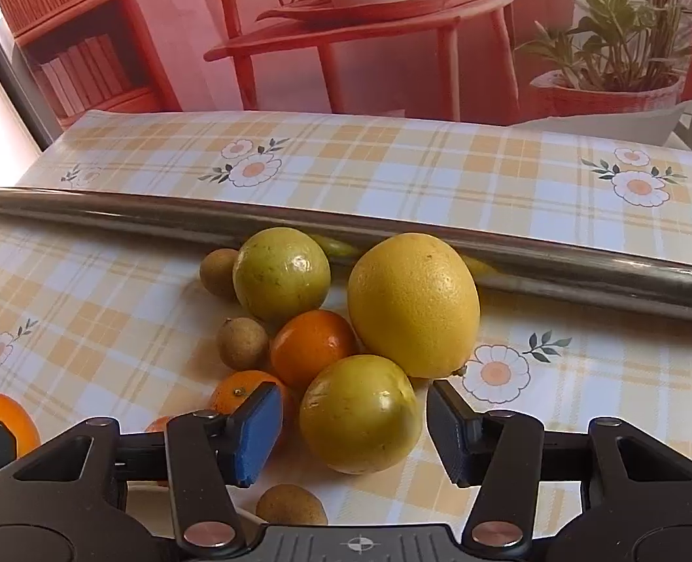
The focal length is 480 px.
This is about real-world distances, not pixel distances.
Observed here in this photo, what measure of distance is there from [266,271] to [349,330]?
4.8cm

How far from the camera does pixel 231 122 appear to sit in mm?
410

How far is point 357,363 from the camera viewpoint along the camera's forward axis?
0.180m

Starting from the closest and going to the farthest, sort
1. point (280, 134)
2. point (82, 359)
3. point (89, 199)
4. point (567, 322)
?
1. point (567, 322)
2. point (82, 359)
3. point (89, 199)
4. point (280, 134)

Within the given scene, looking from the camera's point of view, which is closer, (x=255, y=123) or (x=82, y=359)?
(x=82, y=359)

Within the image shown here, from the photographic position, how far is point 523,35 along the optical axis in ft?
2.186

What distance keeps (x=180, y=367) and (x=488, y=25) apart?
0.660 m

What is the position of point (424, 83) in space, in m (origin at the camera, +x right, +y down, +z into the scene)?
(0.121, -0.305, 0.706)

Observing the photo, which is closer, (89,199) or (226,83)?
(89,199)

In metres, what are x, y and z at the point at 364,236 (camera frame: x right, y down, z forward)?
(0.009, -0.022, 0.243)

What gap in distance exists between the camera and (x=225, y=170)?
0.356m

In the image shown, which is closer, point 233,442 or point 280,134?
point 233,442

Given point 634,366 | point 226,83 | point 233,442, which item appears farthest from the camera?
point 226,83

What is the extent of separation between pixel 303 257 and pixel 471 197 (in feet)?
0.393

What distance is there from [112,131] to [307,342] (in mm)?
393

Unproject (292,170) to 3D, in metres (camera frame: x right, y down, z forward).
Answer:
(-0.038, -0.078, 0.339)

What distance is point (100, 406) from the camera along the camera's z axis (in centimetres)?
23.8

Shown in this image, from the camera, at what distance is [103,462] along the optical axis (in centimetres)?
7.2

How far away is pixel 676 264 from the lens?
19.1 centimetres

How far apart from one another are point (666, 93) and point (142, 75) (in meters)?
0.914

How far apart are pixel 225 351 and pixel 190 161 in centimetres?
21.4

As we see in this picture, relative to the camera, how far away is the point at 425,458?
0.192 meters

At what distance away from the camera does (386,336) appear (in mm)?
191
